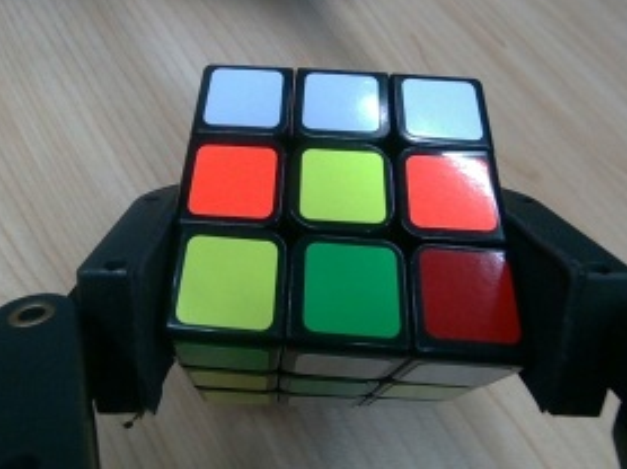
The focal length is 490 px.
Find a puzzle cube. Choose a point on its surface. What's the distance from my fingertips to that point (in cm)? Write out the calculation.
Where the fingertips would meet: at (319, 226), depth ≈ 11.2 cm
Puzzle cube: at (346, 208), depth ≈ 7.3 cm
Forward = object depth - fingertip depth = 7.3 - 11.2 = -3.9 cm
Right of the fingertips ≈ 0.1 cm
Down from the fingertips ≈ -0.5 cm
Straight-line distance = √(forward² + right² + down²) = √((-3.9)² + 0.1² + (-0.5)²) = 3.9 cm
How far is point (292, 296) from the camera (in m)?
0.07
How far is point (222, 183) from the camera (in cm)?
7.6
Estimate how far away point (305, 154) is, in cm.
7.8
